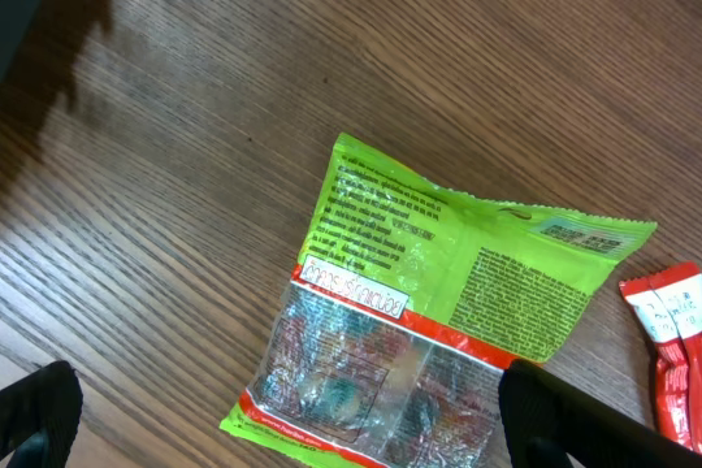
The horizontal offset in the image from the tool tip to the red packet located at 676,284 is 18.7 cm to the right.
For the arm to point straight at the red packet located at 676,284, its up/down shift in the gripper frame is 3.8 cm down.
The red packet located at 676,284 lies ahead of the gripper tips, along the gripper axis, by 10.1 cm.
